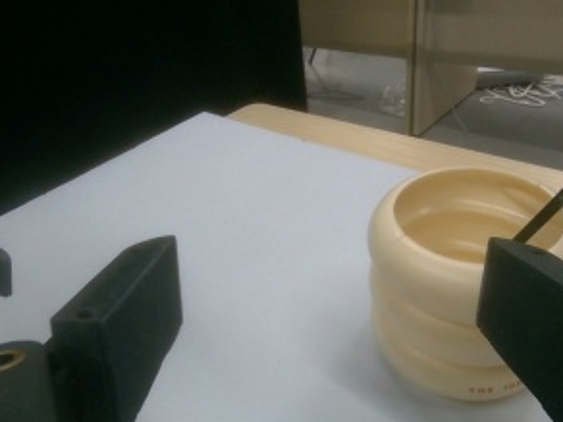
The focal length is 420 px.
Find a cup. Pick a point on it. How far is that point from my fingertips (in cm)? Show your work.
Where the fingertips would meet: at (324, 255), depth ≈ 11.2 cm
Cup: at (454, 207), depth ≈ 25.2 cm
Forward = object depth − fingertip depth = 25.2 − 11.2 = 14.0 cm
Right of the fingertips ≈ 8.9 cm
Down from the fingertips ≈ -2.1 cm
Total distance = √(forward² + right² + down²) = √(14.0² + 8.9² + (-2.1)²) = 16.7 cm
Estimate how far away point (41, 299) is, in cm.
34.7
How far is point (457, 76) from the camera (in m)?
1.805
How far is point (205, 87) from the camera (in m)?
1.175
